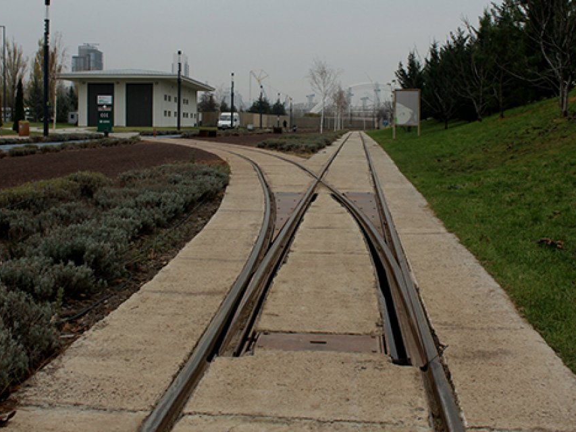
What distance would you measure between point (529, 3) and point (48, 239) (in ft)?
62.7

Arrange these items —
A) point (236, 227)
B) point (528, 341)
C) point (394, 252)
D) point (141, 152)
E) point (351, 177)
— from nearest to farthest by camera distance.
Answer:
point (528, 341)
point (394, 252)
point (236, 227)
point (351, 177)
point (141, 152)

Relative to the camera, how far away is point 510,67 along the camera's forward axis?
2833 centimetres

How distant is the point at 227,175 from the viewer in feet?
48.9

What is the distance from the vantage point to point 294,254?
24.9 feet

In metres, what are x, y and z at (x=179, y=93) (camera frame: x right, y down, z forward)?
(-8.04, -9.07, 47.54)

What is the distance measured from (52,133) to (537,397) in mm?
37938

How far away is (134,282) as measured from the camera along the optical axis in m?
6.46

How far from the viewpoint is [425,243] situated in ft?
26.8

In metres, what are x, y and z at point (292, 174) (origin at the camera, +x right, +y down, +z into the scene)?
(0.10, -1.05, 16.23)

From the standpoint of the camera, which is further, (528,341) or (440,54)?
(440,54)

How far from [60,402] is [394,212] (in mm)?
7638

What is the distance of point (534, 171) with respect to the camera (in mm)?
12052

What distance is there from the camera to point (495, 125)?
24.6 metres

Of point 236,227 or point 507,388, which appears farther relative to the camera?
point 236,227

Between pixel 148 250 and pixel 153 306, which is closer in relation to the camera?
pixel 153 306

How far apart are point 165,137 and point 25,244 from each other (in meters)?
34.9

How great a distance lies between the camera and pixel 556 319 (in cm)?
509

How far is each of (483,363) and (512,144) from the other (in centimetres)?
1414

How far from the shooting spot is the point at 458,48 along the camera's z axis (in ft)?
121

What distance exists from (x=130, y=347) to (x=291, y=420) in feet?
5.26

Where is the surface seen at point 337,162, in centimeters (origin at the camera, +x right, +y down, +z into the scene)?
(162, -176, 2106)

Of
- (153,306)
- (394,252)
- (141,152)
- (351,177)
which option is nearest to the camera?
(153,306)
